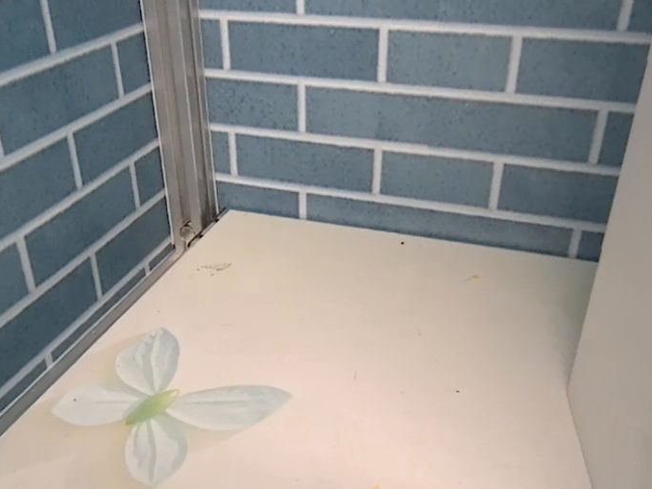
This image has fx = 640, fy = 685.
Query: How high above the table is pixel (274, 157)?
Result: Pixel (274, 157) is 5 cm above the table.
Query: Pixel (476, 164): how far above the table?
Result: Relative to the table, the height of pixel (476, 164) is 5 cm.
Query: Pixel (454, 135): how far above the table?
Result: Measured up from the table, pixel (454, 135) is at 7 cm.
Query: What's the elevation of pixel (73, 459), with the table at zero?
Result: Measured up from the table, pixel (73, 459) is at 0 cm.
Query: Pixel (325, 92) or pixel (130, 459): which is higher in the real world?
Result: The one that's higher is pixel (325, 92).
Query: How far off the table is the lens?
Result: The camera is 22 cm above the table.
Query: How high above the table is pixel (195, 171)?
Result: Measured up from the table, pixel (195, 171) is at 4 cm.
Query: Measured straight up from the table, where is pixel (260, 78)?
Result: Measured up from the table, pixel (260, 78) is at 10 cm.
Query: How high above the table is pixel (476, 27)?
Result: Measured up from the table, pixel (476, 27) is at 14 cm.
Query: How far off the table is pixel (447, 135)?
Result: Pixel (447, 135) is 7 cm above the table.
